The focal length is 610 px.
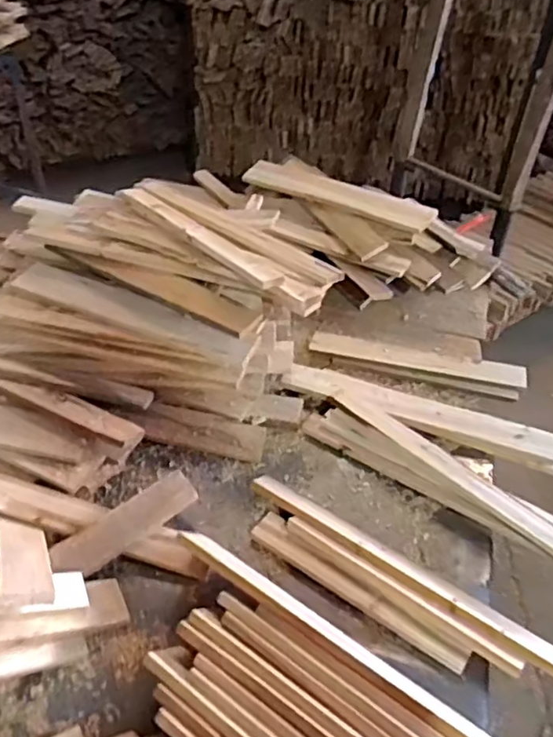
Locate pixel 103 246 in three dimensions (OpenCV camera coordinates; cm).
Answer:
(-31.7, -22.5, 112.6)

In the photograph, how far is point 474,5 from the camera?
2.294 m

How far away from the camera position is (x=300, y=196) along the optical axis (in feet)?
4.688

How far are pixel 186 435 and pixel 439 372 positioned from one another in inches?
18.85

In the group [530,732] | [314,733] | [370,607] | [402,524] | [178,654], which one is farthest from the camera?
[530,732]

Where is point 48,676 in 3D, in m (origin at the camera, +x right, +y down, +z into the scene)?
(-0.276, 0.371, 0.745)

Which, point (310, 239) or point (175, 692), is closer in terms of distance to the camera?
point (175, 692)

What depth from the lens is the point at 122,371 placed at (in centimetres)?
105.0

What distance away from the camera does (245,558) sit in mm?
890

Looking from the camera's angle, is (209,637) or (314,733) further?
(209,637)

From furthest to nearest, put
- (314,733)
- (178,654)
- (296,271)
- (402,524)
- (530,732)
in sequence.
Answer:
(530,732)
(296,271)
(402,524)
(178,654)
(314,733)

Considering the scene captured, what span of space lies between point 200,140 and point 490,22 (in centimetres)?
127.1

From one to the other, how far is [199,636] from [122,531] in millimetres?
205

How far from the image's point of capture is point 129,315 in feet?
3.459

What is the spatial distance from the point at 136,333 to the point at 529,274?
1.567 m

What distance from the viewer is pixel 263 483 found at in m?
0.941

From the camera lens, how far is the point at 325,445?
1.045m

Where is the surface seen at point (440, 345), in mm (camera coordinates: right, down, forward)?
(332, -46, 1245)

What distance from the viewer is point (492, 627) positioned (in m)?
0.767

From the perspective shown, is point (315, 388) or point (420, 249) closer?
point (315, 388)

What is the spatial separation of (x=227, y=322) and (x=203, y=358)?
0.072 metres

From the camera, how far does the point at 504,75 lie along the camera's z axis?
7.824ft

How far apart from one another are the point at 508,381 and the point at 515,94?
1799 millimetres
